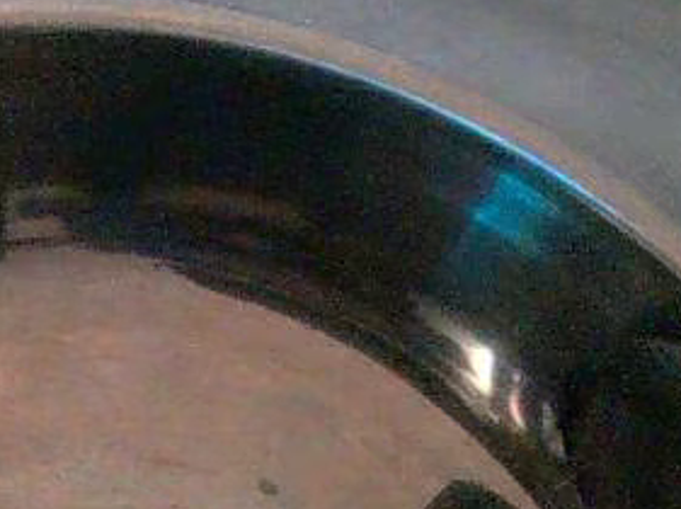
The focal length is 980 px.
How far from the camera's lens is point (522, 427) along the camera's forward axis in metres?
0.116

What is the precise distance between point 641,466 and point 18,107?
0.075 metres

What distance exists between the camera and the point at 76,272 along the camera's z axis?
0.119 metres

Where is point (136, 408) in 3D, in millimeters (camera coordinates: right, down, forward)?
(-24, 18, 113)

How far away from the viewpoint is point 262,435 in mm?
115

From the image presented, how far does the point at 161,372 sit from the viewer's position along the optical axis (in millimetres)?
116

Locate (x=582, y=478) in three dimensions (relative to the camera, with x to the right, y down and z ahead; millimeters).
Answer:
(24, 22, 102)

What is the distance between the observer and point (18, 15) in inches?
4.20

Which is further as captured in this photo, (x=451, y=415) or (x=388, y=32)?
(x=388, y=32)

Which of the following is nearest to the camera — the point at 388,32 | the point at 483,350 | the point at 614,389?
the point at 614,389

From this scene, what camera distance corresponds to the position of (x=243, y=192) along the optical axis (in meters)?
0.120

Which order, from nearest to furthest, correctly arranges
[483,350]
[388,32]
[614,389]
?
1. [614,389]
2. [483,350]
3. [388,32]

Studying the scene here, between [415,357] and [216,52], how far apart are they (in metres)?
0.043

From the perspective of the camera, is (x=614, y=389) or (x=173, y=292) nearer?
(x=614, y=389)

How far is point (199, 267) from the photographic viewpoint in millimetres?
123

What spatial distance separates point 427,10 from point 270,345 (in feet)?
0.339

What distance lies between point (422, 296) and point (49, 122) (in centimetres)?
4.9

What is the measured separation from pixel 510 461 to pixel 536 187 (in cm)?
3.1

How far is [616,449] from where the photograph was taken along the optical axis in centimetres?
9.4

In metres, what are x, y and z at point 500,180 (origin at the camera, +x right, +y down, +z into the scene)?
(0.017, -0.008, 0.115)

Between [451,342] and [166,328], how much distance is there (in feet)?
0.112

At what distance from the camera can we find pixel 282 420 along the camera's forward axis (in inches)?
4.57
